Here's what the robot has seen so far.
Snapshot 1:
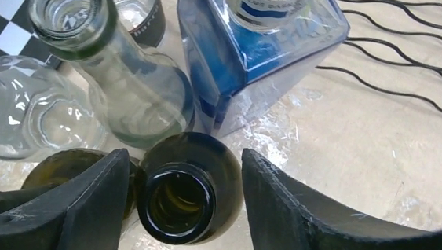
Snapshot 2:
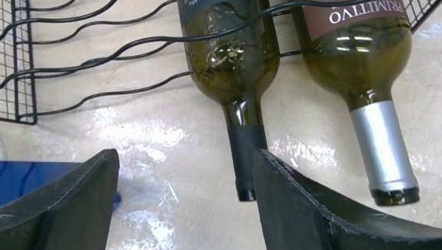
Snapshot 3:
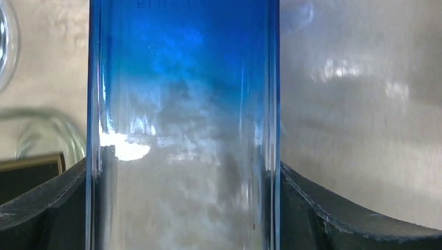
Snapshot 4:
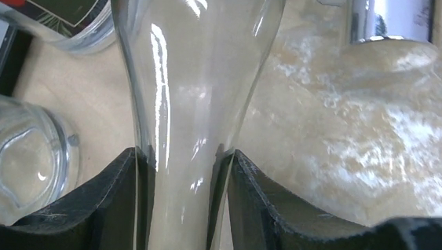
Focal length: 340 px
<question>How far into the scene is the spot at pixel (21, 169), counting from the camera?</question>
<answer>~25.2cm.</answer>
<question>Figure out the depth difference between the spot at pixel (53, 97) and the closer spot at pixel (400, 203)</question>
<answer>~8.7cm.</answer>
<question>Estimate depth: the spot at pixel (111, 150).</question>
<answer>~23.1cm.</answer>
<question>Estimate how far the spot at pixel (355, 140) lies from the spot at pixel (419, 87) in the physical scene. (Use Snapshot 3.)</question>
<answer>~3.6cm.</answer>
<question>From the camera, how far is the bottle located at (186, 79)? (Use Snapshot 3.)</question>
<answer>~10.6cm.</answer>
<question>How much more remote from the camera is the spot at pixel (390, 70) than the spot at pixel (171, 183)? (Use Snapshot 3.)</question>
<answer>~5.8cm.</answer>
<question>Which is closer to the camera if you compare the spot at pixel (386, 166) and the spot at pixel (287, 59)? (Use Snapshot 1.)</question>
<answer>The spot at pixel (287, 59).</answer>
